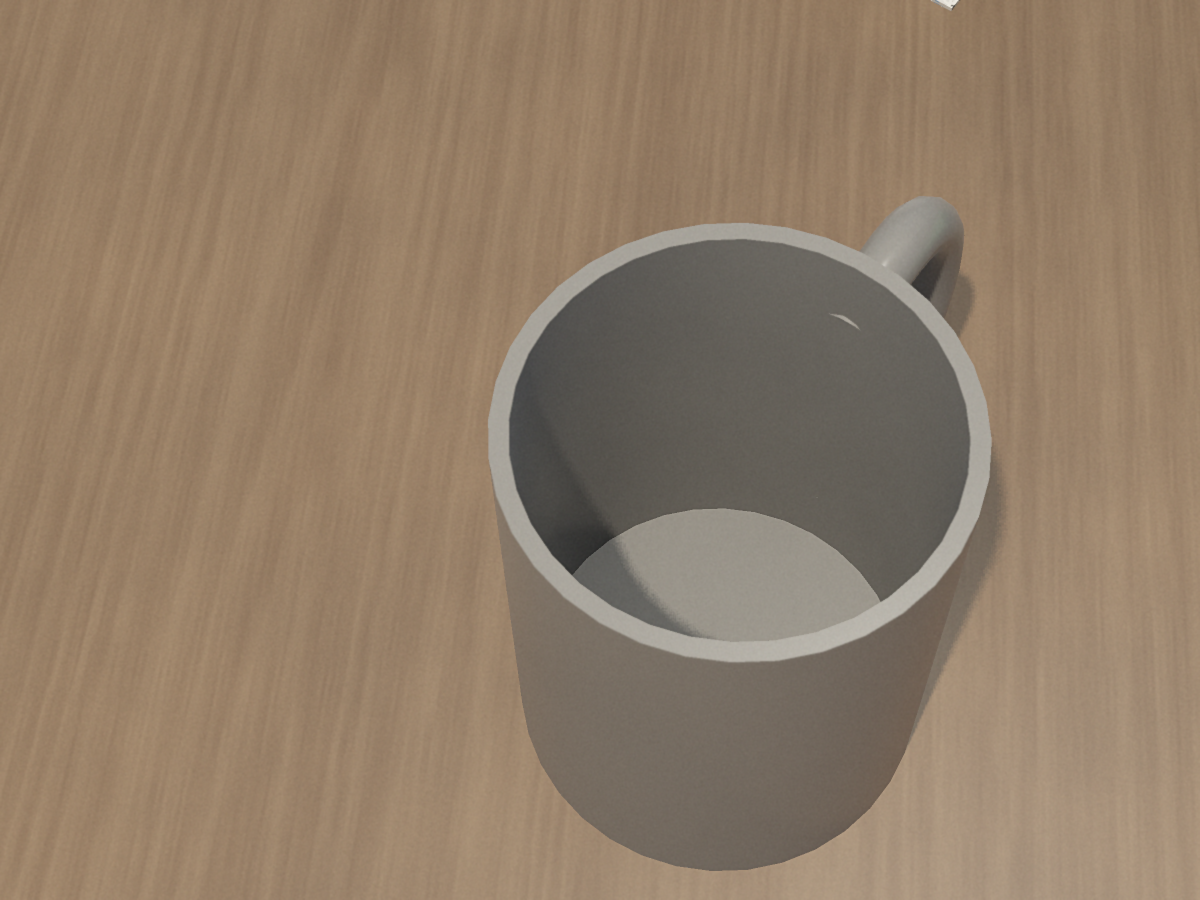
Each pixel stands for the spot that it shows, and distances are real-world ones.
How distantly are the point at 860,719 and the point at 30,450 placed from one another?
18.3 cm

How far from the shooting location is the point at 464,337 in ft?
1.37

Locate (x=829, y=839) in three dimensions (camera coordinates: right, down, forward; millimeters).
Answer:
(41, 69, 366)

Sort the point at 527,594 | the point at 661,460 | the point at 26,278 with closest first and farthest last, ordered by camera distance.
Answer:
1. the point at 527,594
2. the point at 661,460
3. the point at 26,278

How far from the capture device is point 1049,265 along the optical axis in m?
0.42

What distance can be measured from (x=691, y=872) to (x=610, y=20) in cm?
19.4

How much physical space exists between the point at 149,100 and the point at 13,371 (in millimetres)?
71

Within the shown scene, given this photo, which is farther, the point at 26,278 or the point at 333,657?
the point at 26,278

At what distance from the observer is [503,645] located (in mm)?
386

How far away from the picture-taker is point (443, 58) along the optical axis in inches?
17.86

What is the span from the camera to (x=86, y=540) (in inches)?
15.68

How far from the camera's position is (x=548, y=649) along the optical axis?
313 millimetres

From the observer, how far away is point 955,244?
34.7 cm

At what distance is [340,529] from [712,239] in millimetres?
117

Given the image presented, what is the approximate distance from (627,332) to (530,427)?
2.3 cm

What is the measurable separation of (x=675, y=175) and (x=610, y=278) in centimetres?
12.7

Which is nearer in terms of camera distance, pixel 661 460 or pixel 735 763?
pixel 735 763

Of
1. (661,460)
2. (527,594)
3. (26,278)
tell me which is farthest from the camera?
(26,278)

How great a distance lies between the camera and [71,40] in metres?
0.46

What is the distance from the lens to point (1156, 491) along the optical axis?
0.40m

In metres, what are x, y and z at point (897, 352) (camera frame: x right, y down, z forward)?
(0.046, -0.015, 0.321)

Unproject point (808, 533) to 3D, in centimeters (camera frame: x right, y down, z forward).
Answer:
(4.0, 1.6, 39.2)

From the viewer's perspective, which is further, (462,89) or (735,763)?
(462,89)
